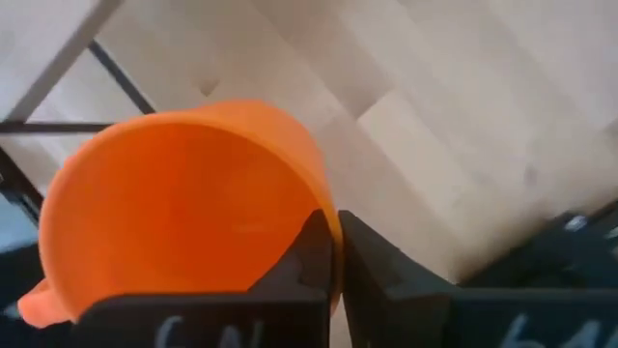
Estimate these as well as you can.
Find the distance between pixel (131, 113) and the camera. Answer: Roughly 33.1 cm
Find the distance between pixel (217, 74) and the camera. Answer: Roughly 31.0 cm
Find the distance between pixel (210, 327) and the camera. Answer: Roughly 3.5 cm
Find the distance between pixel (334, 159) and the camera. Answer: Roughly 29.7 cm
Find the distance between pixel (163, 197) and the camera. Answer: Roughly 13.7 cm
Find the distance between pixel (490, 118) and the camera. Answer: Roughly 26.8 cm
